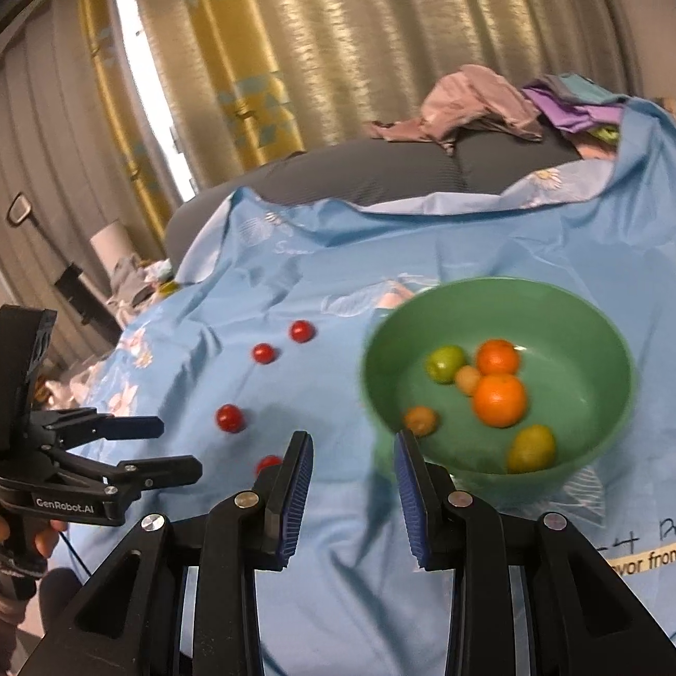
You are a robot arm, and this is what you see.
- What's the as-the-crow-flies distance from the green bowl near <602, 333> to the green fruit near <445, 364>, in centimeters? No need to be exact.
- 14cm
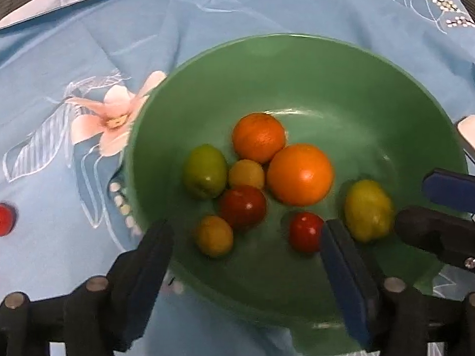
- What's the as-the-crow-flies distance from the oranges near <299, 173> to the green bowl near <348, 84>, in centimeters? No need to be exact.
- 9cm
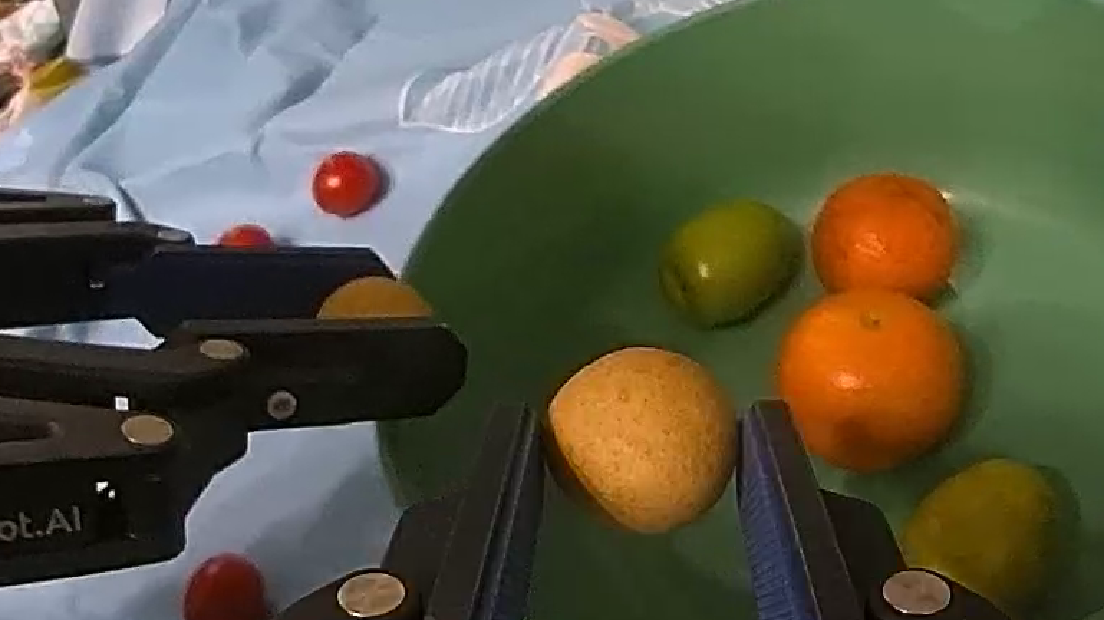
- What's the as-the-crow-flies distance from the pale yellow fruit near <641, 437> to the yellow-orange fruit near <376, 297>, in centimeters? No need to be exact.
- 8cm
